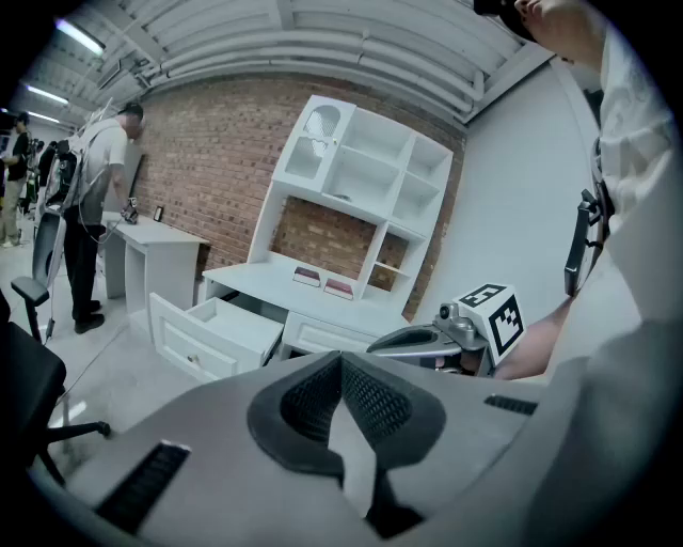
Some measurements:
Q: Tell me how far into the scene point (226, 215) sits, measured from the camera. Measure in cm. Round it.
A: 114 centimetres.
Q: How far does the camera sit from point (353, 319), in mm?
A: 693 millimetres.
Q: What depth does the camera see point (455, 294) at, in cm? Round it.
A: 102 centimetres.
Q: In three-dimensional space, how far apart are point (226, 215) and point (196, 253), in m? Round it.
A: 0.40 metres.
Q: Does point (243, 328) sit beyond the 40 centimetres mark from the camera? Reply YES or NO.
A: YES.
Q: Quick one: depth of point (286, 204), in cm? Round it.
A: 115 centimetres.
